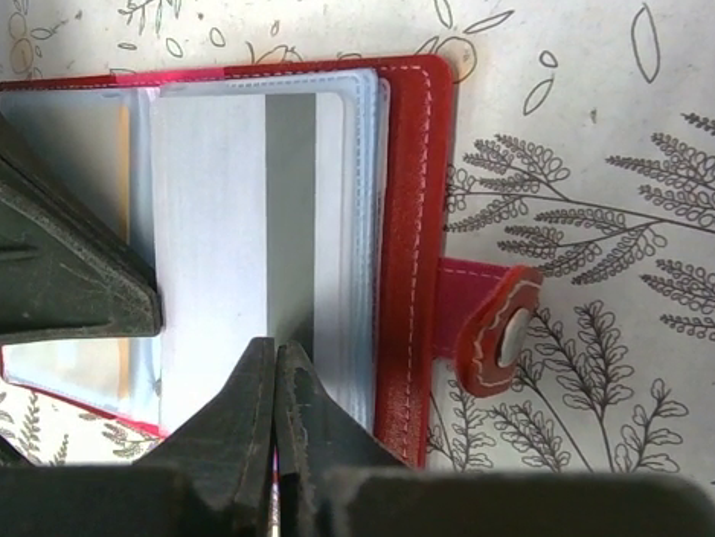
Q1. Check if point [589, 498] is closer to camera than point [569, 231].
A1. Yes.

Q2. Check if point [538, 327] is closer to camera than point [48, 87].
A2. Yes.

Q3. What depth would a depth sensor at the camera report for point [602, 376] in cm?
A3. It's roughly 13.1 cm from the lens.

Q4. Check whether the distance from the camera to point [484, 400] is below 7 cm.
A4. No.

